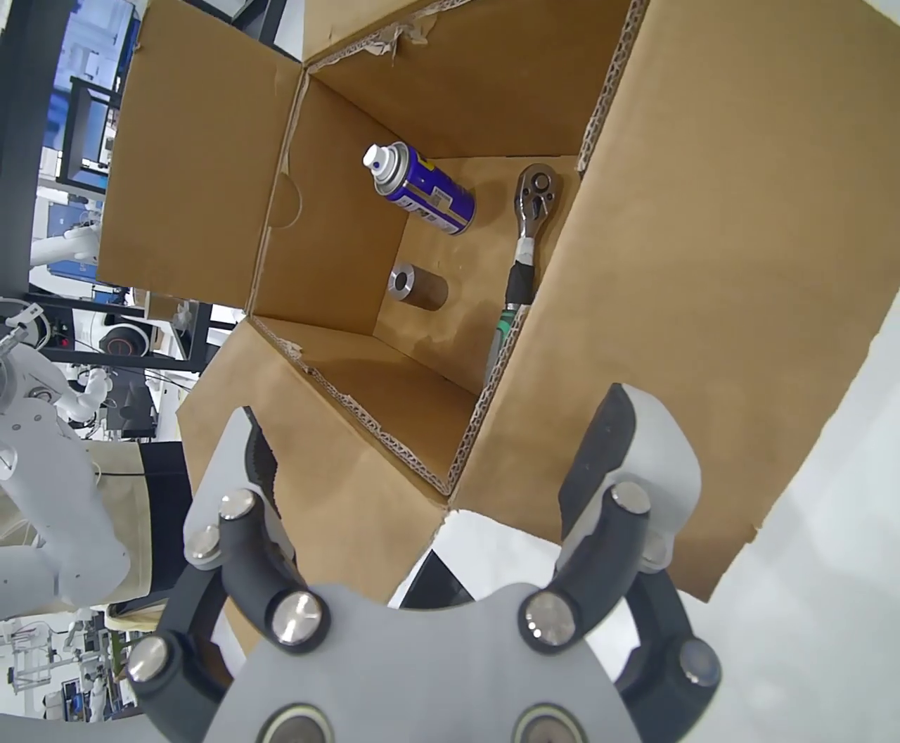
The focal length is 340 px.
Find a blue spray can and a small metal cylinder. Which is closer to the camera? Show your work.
Blue spray can: at (410, 181), depth ≈ 27.4 cm
Small metal cylinder: at (410, 285), depth ≈ 32.8 cm
Compare the depths: 27.4 < 32.8
Closer: blue spray can
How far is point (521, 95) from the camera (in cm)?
21.0
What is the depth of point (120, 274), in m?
0.269
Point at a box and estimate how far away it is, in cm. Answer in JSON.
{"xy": [720, 264], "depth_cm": 11.0}
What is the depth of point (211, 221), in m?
0.290
